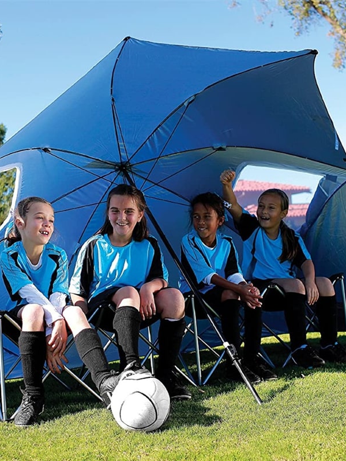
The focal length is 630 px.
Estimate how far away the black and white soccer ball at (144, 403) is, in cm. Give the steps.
Edge pixels: (110, 402), (170, 402)
Physical size: about 20.0 cm
Size in the image = 170 - 110 = 60 px
Depth = focal length * physical size / size in the image = 630 * 20.0 / 60 = 210.0 cm
